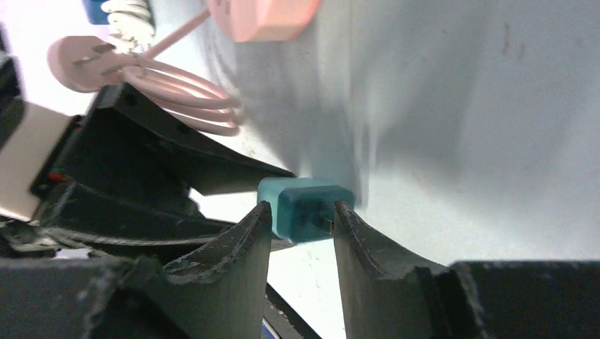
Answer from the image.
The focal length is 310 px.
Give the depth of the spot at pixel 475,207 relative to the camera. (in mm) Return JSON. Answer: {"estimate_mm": 119}
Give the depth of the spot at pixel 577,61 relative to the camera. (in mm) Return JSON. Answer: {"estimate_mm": 84}
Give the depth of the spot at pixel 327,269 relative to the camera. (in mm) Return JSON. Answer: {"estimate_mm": 217}
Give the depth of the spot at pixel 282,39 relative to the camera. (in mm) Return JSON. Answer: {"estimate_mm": 169}
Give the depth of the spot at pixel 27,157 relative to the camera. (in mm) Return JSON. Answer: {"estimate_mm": 145}
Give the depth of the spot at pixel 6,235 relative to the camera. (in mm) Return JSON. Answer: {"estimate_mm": 188}
